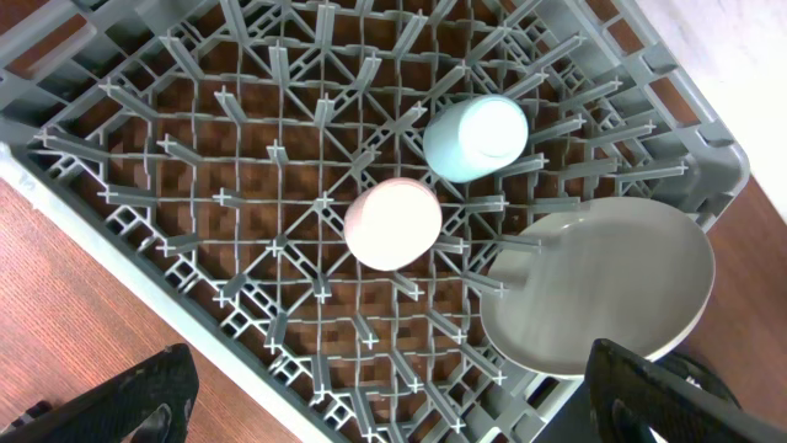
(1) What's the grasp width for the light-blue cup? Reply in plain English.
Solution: Measured across, the light-blue cup comes to 0.059 metres.
